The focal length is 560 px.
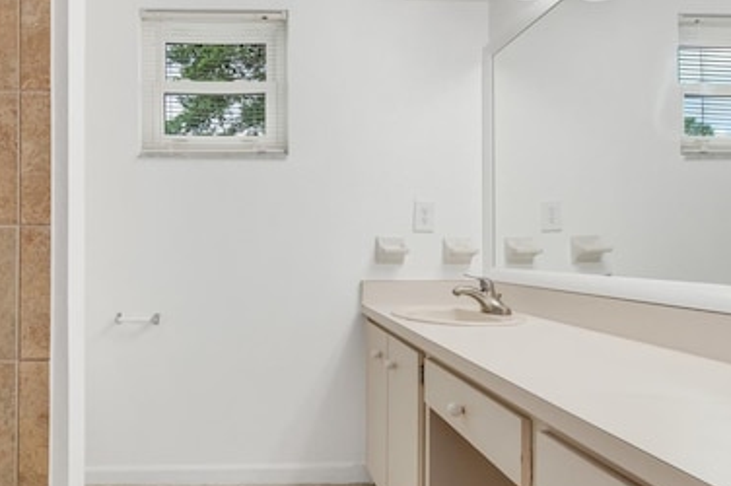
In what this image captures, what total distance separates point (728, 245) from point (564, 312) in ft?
1.91

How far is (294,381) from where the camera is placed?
7.45ft

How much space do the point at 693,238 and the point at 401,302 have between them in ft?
3.72

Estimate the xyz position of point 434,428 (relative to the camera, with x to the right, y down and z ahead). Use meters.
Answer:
(0.17, 0.49, 1.53)

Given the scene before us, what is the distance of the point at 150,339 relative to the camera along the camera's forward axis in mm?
2149

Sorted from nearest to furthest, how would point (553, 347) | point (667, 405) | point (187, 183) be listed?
point (667, 405) → point (553, 347) → point (187, 183)

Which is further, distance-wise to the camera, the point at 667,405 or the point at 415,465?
the point at 415,465

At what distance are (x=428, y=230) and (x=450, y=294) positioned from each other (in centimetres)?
28

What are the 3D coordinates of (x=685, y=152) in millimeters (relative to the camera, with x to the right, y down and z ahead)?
(712, -207, 1423)

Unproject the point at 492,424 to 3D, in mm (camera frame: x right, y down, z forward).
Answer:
(233, 349, 1128)

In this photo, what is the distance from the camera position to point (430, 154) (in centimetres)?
238

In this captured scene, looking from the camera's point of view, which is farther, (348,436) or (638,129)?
(348,436)

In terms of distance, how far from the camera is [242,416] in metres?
2.23

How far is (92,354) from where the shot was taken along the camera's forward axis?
6.91 ft

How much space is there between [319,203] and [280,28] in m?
0.76

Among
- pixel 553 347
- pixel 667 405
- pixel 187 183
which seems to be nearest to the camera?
pixel 667 405

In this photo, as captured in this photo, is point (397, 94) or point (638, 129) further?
point (397, 94)

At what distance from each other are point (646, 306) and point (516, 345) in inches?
13.1

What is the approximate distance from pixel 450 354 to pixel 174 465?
1.44 m

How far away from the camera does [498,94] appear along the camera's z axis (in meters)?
2.31

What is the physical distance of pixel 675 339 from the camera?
4.55 feet

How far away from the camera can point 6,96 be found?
1.16 meters

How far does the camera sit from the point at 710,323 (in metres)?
1.30
